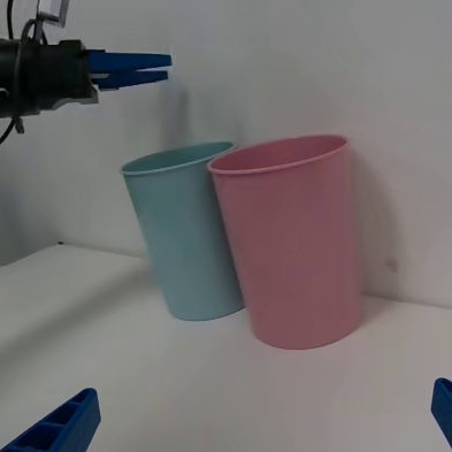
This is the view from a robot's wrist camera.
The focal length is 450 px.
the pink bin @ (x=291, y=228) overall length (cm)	26.8
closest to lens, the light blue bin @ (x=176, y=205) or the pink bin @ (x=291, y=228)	pink bin
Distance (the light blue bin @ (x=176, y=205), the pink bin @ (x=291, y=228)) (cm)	17.0
